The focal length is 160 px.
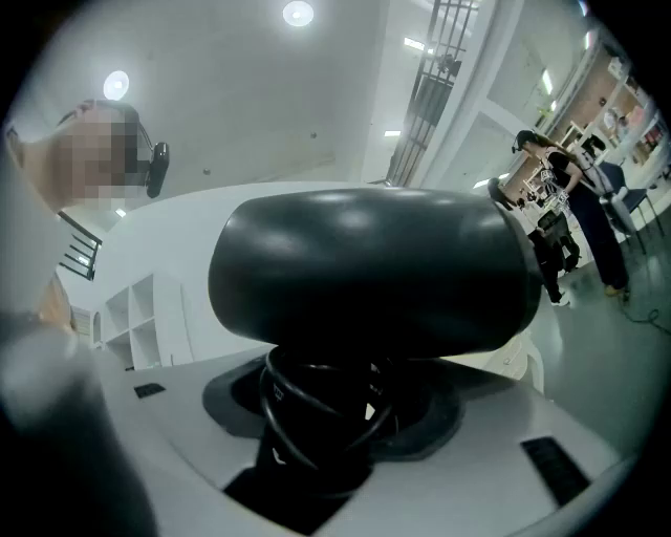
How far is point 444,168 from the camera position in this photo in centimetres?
210.2

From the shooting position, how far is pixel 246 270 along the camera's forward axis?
64 millimetres

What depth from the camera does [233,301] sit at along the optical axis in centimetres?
6.8

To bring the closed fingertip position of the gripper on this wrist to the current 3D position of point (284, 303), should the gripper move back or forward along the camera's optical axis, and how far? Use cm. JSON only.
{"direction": "back", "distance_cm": 4.3}

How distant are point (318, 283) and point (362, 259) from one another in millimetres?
19

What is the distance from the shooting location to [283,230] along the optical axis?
0.064 meters

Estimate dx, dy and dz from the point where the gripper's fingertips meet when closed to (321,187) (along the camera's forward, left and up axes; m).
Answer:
(1.197, 0.114, 0.753)

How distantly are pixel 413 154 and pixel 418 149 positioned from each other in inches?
7.79

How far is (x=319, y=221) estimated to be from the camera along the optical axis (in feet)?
0.204

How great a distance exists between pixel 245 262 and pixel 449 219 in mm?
86

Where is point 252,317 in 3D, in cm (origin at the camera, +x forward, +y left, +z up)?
(6.8, 3.9, -2.4)

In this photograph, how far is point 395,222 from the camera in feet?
0.185

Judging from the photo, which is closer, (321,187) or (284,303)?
(284,303)

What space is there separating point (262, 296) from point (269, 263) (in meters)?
0.015

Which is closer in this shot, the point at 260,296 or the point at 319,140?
the point at 260,296

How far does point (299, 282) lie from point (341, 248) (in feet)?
0.069

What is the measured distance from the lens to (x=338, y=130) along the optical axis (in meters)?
3.358

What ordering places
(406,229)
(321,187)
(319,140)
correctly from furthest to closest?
(319,140) > (321,187) > (406,229)

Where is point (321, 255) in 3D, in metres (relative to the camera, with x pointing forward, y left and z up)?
(0.059, 0.005, 0.004)

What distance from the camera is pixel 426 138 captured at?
2.130 m

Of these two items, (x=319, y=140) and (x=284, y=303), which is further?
(x=319, y=140)

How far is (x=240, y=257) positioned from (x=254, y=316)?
0.028 metres

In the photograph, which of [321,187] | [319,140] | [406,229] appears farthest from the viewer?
[319,140]

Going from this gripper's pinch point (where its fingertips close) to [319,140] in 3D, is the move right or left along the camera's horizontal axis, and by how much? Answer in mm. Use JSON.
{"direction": "left", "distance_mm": 416}

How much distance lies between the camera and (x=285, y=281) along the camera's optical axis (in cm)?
6.1

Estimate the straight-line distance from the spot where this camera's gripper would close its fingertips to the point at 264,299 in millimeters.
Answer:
62

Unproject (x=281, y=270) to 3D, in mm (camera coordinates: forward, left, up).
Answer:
(61, 21, -1)
